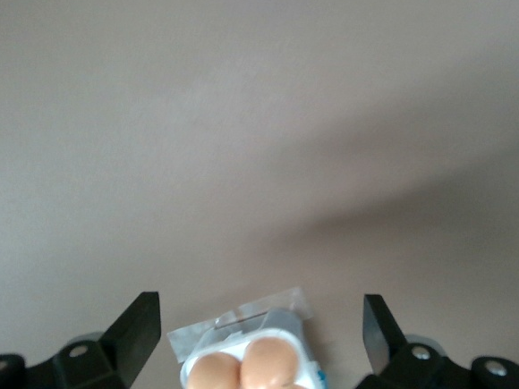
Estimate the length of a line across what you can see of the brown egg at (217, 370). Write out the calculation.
Physical span ≈ 3.8 cm
Opposite edges: (191, 370), (239, 370)
Apparent span = 239 − 191 = 48 px
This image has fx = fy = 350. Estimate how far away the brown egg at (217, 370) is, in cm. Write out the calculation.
Distance = focal length × physical span ÷ apparent span = 350 × 3.8 ÷ 48 = 27.7 cm
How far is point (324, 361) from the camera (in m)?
0.296
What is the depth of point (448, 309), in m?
0.275
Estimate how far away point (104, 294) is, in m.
0.307
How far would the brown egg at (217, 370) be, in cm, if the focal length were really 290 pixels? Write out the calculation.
Distance = focal length × physical span ÷ apparent span = 290 × 3.8 ÷ 48 = 23.0 cm
